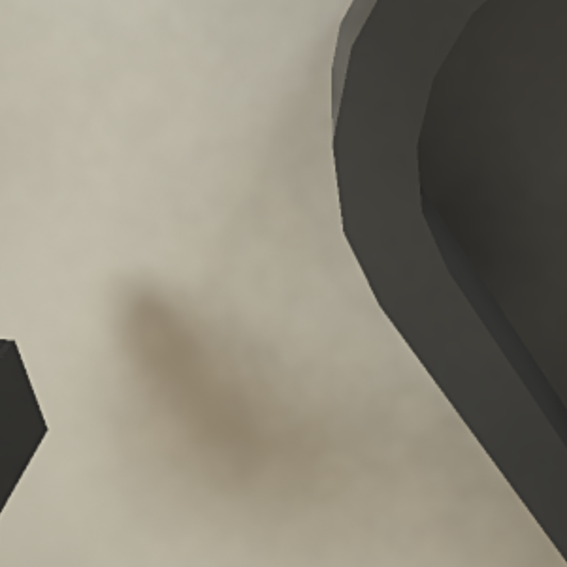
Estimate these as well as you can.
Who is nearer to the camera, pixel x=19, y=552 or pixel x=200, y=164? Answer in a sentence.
Pixel x=200, y=164 is nearer the lens.
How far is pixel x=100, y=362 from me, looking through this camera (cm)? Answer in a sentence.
I'd estimate 14.3 cm.
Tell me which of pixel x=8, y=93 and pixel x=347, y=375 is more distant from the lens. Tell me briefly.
Pixel x=347, y=375, I'd say.
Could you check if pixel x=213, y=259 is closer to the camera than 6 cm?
No.
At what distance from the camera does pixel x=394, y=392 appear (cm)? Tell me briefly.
About 14.2 cm.
